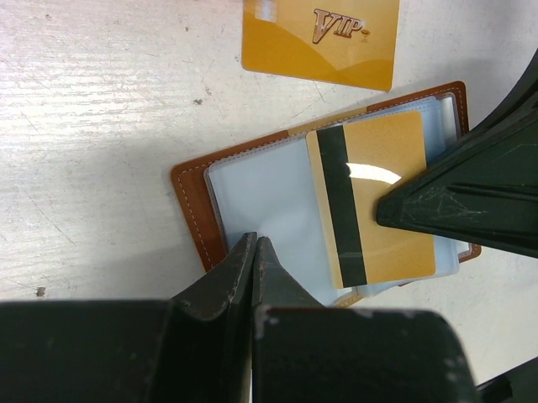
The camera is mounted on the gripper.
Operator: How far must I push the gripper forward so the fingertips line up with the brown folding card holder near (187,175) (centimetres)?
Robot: The brown folding card holder near (187,175): 1.8 cm.
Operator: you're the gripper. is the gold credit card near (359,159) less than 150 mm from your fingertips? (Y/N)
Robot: Y
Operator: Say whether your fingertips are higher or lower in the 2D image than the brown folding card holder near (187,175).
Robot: In the 2D image, the fingertips appear lower than the brown folding card holder near (187,175).
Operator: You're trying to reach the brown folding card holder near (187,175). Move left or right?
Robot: left
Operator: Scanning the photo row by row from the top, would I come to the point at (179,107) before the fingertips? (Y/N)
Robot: Y.
